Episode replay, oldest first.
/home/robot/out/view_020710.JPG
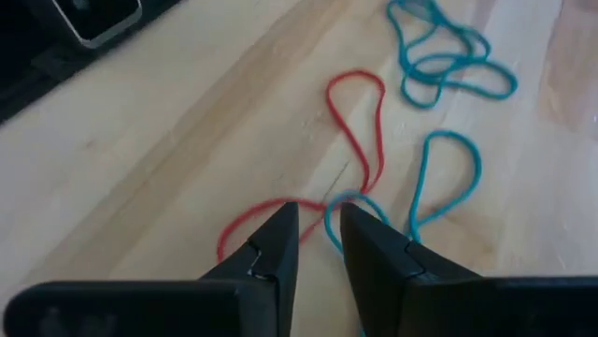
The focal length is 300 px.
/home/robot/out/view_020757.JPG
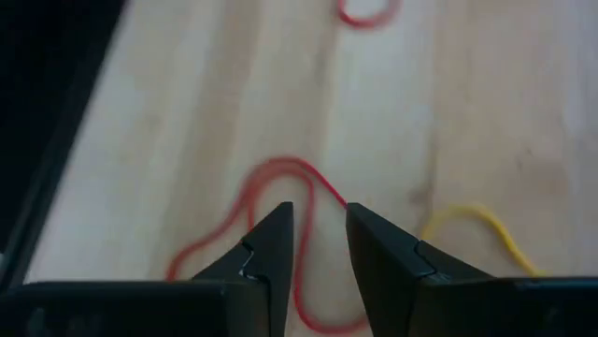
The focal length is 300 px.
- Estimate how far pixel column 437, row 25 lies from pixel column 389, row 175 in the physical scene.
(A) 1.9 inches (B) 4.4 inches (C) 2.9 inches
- C
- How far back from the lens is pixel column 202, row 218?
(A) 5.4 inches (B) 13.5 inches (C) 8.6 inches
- A
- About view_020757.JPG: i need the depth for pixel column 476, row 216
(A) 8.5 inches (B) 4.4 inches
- B
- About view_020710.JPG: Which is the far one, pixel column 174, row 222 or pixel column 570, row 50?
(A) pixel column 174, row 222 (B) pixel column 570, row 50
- B
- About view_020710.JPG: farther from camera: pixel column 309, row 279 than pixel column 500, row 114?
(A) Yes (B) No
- B
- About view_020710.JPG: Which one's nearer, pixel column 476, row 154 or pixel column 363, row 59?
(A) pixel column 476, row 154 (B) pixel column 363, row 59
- A
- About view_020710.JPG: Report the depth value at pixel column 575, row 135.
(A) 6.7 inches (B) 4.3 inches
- A
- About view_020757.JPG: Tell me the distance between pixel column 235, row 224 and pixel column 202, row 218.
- 0.7 inches.
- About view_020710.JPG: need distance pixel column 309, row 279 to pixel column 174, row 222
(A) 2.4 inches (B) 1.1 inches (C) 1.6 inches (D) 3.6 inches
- A
